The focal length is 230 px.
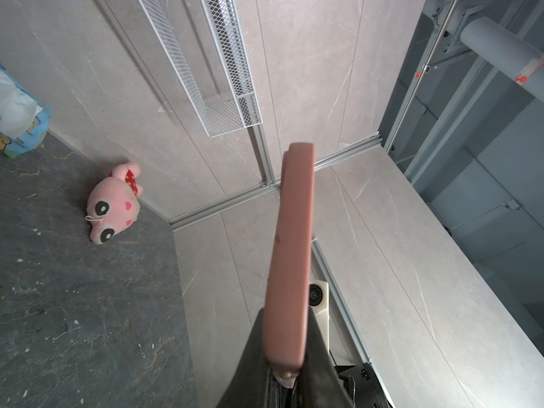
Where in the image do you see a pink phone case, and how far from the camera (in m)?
(292, 247), 0.071 m

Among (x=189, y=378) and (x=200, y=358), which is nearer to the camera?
(x=189, y=378)

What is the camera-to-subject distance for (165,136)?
24.48 inches

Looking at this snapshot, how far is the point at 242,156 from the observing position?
31.05 inches

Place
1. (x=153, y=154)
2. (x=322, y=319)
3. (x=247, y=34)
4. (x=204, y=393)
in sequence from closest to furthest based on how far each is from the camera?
(x=322, y=319) < (x=247, y=34) < (x=153, y=154) < (x=204, y=393)

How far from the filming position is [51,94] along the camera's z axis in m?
0.460

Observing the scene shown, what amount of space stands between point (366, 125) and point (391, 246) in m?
0.453

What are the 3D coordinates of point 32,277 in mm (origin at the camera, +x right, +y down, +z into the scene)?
(-345, 99, 358)

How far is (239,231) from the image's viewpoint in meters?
0.915

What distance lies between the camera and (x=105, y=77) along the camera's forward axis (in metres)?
0.466

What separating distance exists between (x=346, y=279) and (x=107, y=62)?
32.41 inches

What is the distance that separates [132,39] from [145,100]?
0.121 m

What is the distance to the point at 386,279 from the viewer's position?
752 millimetres

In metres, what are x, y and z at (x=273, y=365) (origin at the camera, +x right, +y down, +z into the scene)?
(0.001, 0.041, 0.064)

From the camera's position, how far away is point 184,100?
561 mm

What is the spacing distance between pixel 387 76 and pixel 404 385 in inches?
34.28

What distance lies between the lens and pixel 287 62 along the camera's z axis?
1.851 feet

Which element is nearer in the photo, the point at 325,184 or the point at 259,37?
the point at 259,37
